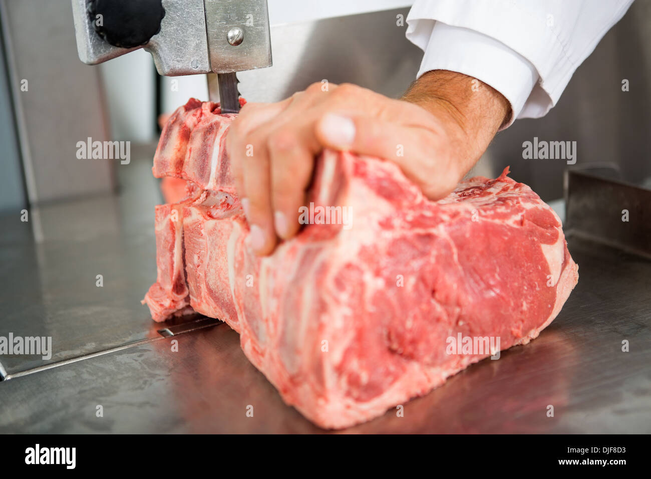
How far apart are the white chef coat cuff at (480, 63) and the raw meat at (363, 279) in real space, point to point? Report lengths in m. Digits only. 0.245
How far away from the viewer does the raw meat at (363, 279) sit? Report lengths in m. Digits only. 0.600
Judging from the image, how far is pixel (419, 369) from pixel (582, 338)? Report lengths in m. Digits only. 0.147
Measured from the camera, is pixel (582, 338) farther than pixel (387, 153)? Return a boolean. true
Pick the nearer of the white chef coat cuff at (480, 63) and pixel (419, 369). pixel (419, 369)
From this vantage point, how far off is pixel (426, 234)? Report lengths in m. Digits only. 0.632
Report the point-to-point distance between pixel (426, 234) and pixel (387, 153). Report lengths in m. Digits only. 0.062
